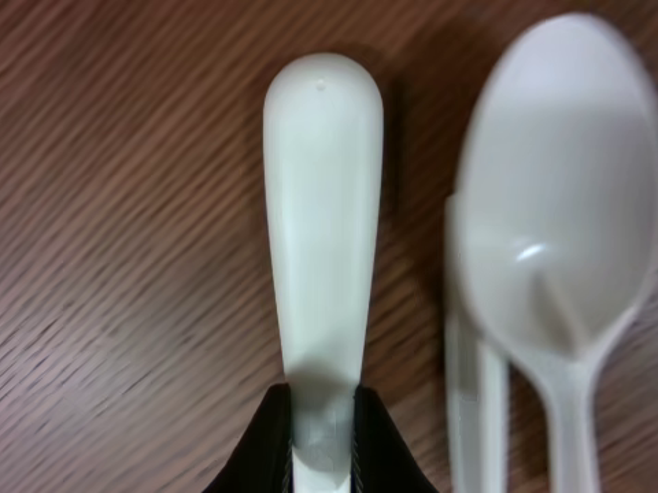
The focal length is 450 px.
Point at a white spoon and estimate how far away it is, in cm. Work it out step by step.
Position in the image: (565, 182)
Opposite edges: (456, 231), (656, 271)
Span in the image = √((656 − 456)² + (271 − 231)²) = 204 px
Physical span ≈ 3.8 cm
Depth = focal length × physical span / span in the image = 450 × 3.8 / 204 = 8.4 cm
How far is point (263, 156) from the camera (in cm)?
8.8
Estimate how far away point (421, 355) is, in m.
0.096
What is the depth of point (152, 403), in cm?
10.2
